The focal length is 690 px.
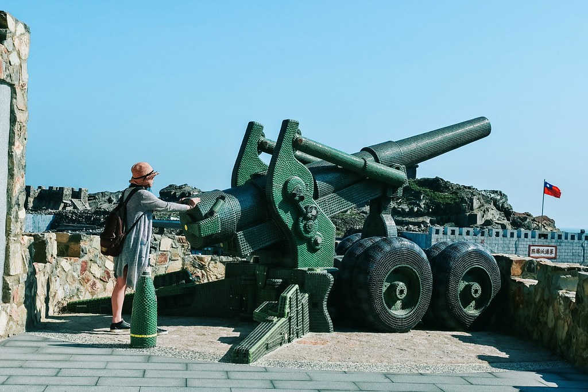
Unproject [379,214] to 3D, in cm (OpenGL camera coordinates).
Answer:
(109, -23, -874)

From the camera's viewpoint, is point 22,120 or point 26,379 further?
point 22,120

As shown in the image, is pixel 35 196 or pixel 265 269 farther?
pixel 35 196

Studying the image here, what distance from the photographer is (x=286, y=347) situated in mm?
6348

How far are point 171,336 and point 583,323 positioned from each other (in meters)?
3.79

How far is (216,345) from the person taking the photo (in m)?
6.34

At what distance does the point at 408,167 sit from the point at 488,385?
4.64 metres

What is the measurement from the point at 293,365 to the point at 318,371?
10.4 inches

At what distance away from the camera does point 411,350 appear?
6.53m

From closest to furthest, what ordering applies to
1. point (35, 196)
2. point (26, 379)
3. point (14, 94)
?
point (26, 379) → point (14, 94) → point (35, 196)

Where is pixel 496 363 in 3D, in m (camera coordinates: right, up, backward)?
(1.79, -1.48, -6.04)

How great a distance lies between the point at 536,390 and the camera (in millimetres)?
4945

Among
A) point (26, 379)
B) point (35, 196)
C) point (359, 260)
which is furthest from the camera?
point (35, 196)

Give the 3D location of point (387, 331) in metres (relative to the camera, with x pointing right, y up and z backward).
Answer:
(1.03, -1.48, -7.50)

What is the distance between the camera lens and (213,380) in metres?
4.83

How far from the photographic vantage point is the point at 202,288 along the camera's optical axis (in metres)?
8.12

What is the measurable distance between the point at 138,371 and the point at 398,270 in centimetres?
357

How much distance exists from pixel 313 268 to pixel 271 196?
0.93 metres

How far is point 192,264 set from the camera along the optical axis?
34.8 ft

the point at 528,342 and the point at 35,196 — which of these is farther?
the point at 35,196

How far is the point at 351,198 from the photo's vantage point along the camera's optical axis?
8.36 m

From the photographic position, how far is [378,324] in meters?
7.43

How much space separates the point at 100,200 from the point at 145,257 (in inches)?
2126
